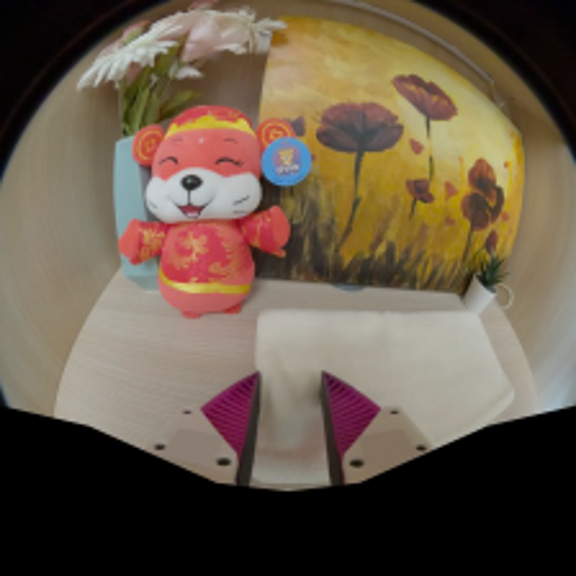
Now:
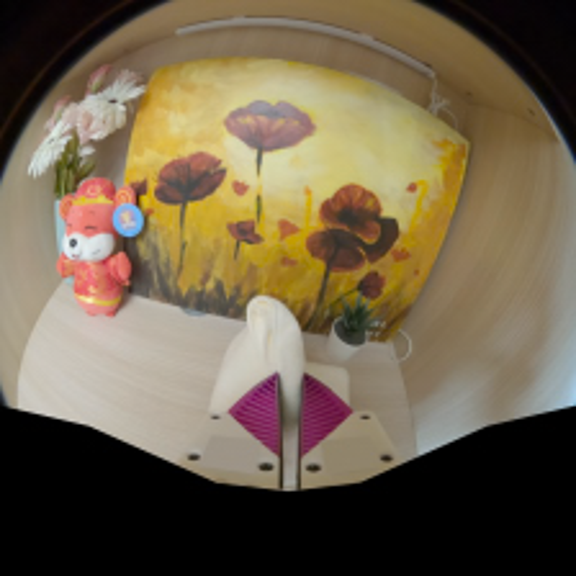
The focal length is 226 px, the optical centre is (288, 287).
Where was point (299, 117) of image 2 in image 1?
[446, 98]
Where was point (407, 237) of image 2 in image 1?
[507, 203]
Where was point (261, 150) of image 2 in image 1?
[428, 117]
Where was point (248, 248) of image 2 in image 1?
[422, 206]
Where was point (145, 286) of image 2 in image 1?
[284, 263]
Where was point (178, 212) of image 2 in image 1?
[353, 161]
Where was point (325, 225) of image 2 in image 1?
[471, 189]
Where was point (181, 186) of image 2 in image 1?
[355, 133]
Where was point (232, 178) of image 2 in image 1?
[409, 136]
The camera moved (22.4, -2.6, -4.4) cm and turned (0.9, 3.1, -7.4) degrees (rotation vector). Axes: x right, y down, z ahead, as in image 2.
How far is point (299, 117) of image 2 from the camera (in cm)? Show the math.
In image 1: (446, 98)
Lens distortion: too large to triangulate
Estimated depth ≈ 20.7 cm
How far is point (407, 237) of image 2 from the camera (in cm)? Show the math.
In image 1: (507, 203)
Lens distortion: too large to triangulate
Estimated depth ≈ 28.2 cm
